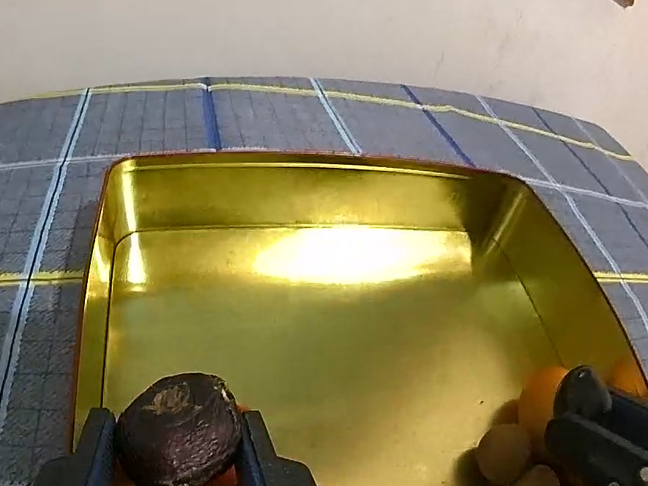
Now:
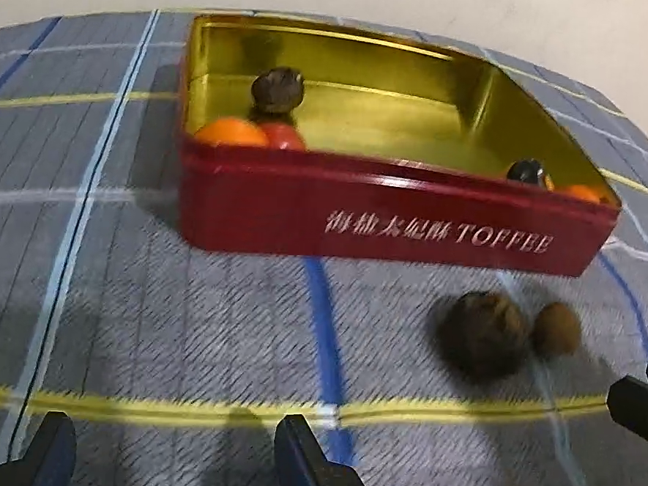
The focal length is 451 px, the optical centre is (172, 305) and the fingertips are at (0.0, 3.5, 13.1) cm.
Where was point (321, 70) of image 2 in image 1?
[289, 208]
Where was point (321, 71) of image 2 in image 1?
[288, 209]
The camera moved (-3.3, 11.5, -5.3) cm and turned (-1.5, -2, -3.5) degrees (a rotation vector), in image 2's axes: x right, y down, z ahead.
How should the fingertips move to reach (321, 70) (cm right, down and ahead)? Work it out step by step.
In image 1: (289, 208)
Lens distortion: too large to triangulate
Depth by eye: about 27.6 cm
Right of the camera: about 10.6 cm
Down from the camera: about -16.6 cm
Offset = (right, down, depth) - fingertips = (10.6, -16.6, 27.6) - (0.0, 3.5, 13.1) = (10.6, -20.1, 14.5) cm
Between the fingers? no
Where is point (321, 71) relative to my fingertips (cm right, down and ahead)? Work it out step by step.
In image 1: (288, 209)
Lens distortion: too large to triangulate
Depth by eye: about 27.7 cm
Right of the camera: about 10.5 cm
Down from the camera: about -16.6 cm
Offset = (right, down, depth) - fingertips = (10.5, -16.6, 27.7) - (0.0, 3.5, 13.1) = (10.5, -20.1, 14.6) cm
Between the fingers? no
